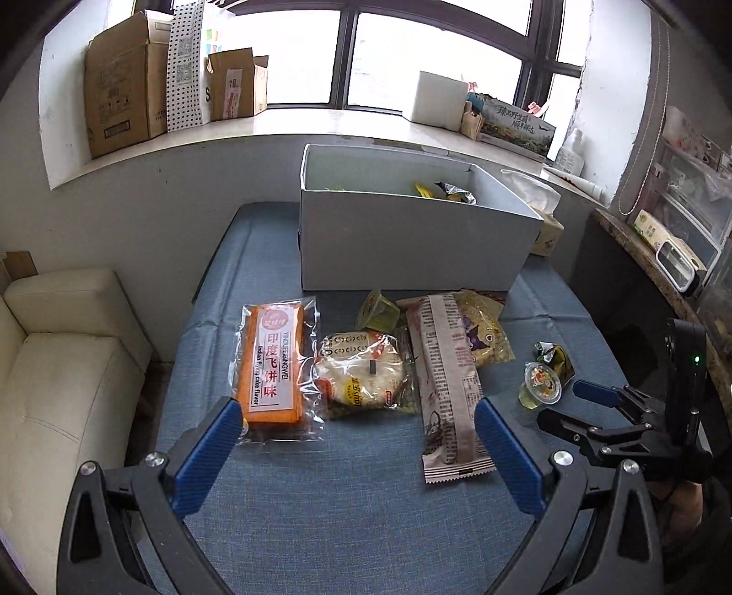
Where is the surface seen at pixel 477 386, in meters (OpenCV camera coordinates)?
(0.096, 0.056, 0.213)

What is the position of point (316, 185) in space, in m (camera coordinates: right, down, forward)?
(-0.072, -0.211, 0.413)

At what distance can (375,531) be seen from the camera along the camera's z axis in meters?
0.158

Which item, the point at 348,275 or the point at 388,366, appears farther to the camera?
the point at 348,275

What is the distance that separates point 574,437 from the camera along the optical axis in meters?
0.136

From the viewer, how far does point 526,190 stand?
16.19 inches

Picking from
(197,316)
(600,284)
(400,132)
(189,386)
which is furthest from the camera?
(600,284)

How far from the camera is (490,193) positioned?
0.383 meters

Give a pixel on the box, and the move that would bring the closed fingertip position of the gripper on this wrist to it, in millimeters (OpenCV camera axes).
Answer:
(403,247), offset (45, -108, 159)

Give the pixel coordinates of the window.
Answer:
(348, 55)

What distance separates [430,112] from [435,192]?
0.463 meters

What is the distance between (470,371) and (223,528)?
23.0 centimetres

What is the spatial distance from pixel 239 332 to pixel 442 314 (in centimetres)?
19.7

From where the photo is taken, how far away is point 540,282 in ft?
1.314

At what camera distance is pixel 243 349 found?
0.245 m

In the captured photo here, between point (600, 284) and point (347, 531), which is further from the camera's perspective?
point (600, 284)

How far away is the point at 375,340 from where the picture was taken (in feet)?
0.823

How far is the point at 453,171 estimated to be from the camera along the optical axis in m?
0.422

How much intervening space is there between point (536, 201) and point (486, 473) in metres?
0.467
